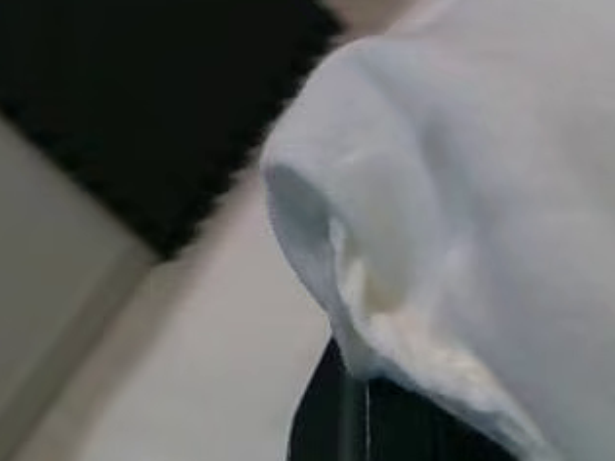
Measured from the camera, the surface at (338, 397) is 7 cm away.
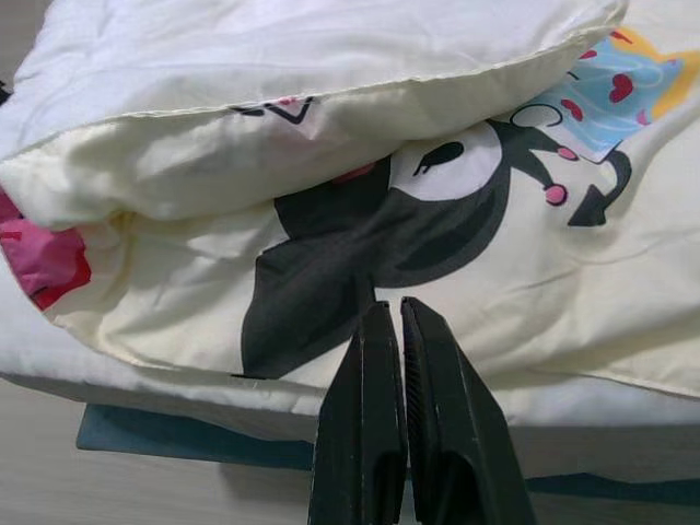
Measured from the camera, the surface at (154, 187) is 19 cm away.
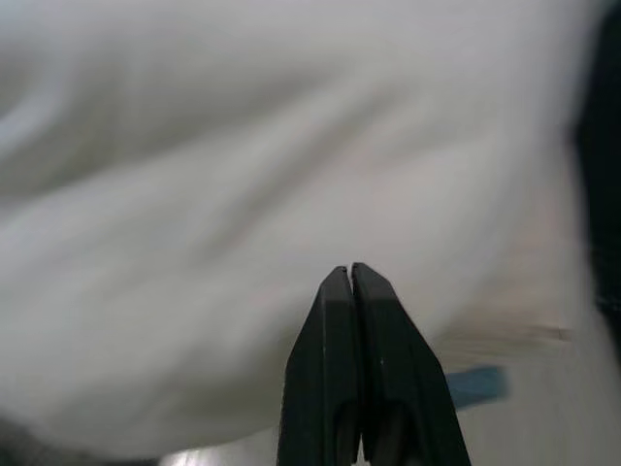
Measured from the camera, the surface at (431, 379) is 7 cm away.
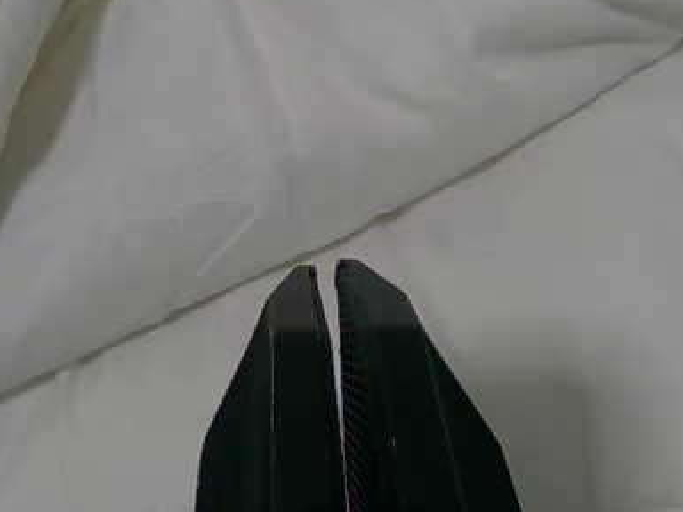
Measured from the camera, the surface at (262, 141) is 23 cm away.
